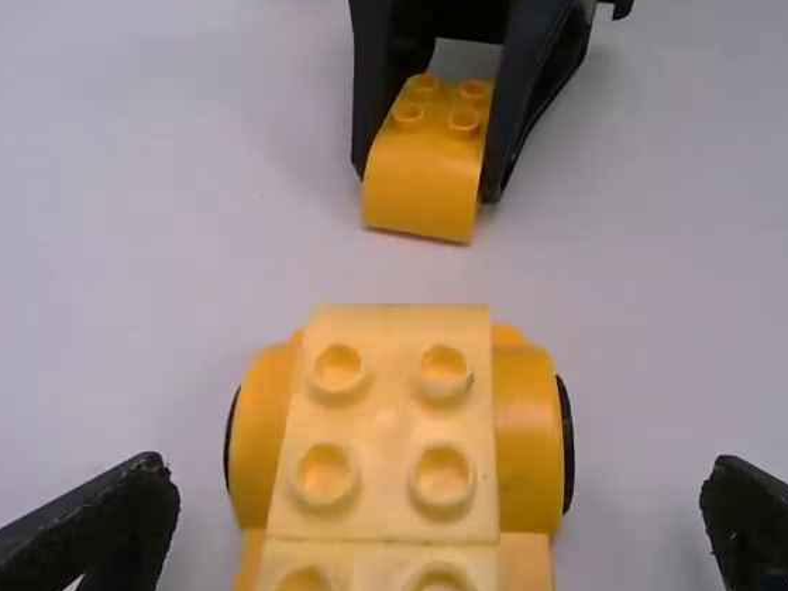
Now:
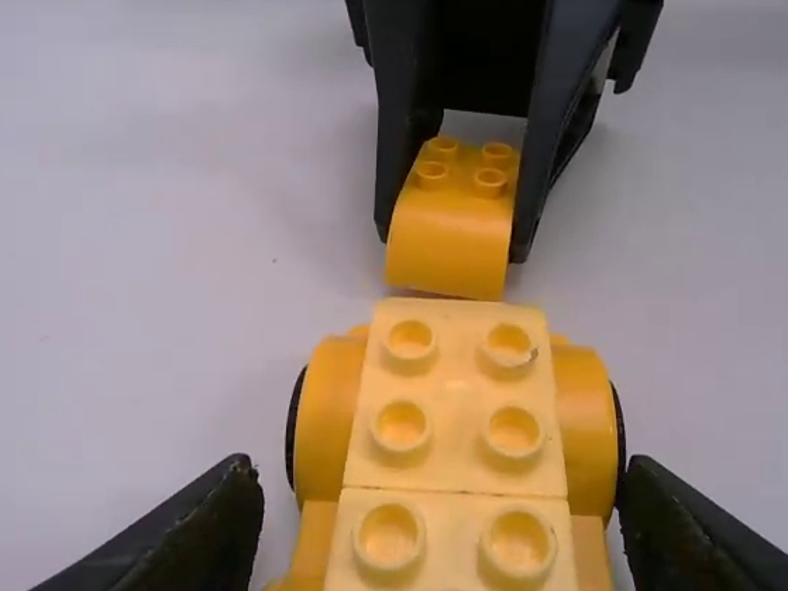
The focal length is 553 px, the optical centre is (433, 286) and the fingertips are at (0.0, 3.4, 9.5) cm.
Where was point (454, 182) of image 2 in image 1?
[429, 124]
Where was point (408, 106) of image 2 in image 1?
[383, 46]
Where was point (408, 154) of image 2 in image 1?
[385, 95]
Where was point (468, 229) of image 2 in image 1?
[439, 174]
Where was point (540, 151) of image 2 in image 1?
[511, 97]
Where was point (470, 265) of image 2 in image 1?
[440, 209]
